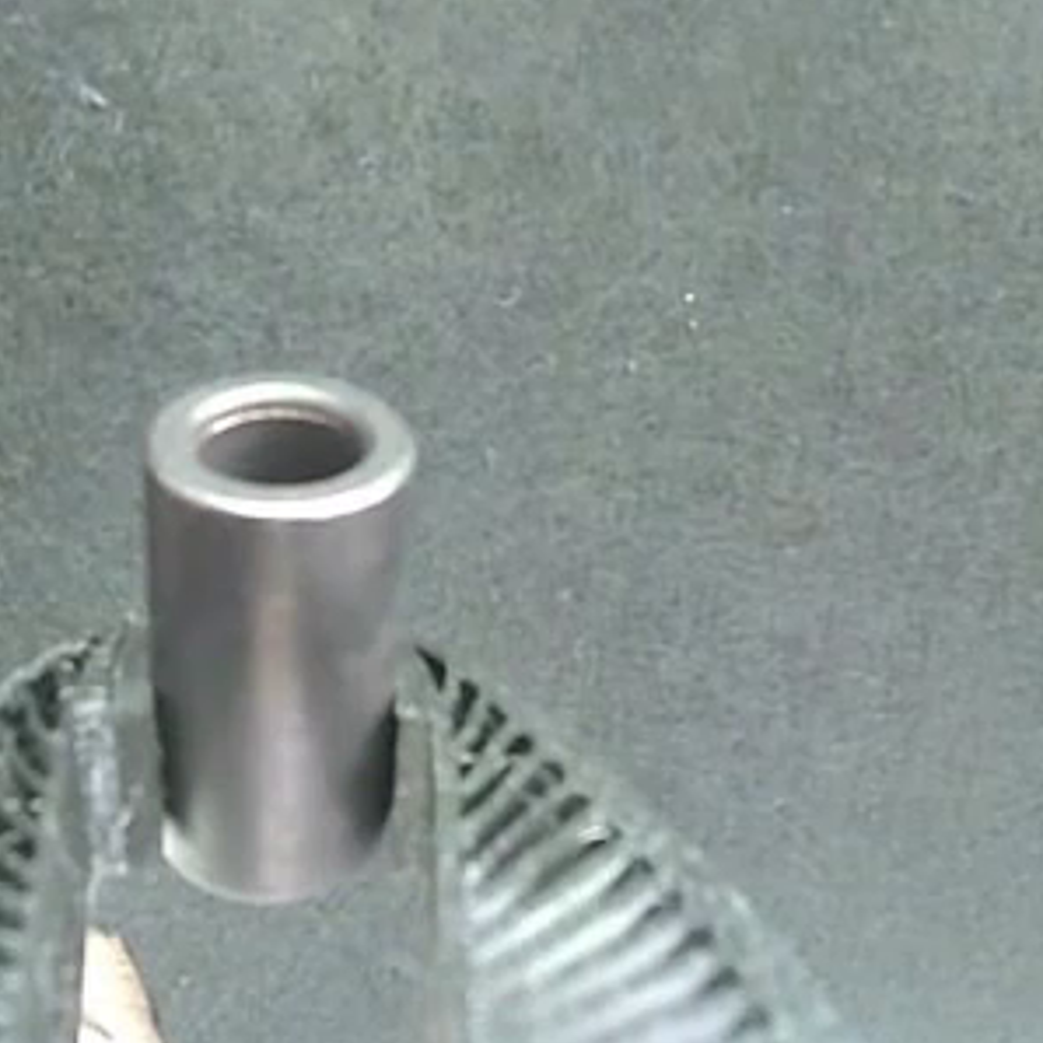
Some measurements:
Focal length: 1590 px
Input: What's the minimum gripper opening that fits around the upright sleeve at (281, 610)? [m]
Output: 0.019 meters
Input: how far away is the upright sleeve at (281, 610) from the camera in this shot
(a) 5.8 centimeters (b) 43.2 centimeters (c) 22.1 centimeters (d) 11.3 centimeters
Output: (d)
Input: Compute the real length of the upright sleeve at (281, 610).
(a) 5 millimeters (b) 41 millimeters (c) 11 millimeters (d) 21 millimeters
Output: (b)
